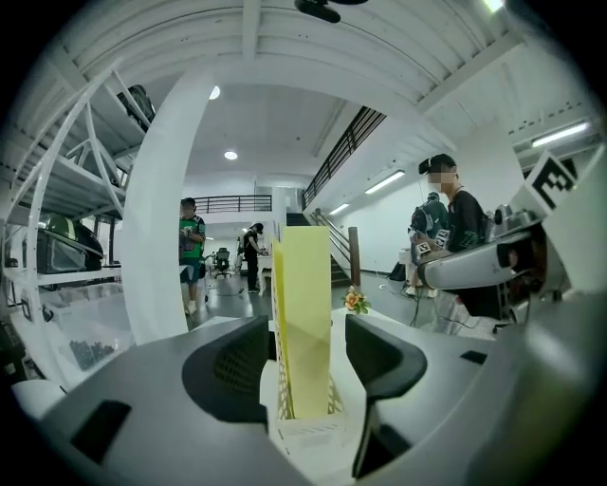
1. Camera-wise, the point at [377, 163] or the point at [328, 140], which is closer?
point at [377, 163]
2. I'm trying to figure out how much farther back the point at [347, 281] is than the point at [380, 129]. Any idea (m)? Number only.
1.15
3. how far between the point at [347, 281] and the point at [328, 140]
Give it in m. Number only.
6.23
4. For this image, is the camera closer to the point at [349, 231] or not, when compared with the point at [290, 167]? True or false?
True.
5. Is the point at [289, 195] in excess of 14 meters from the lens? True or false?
False.
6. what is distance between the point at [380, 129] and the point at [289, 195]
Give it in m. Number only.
6.22
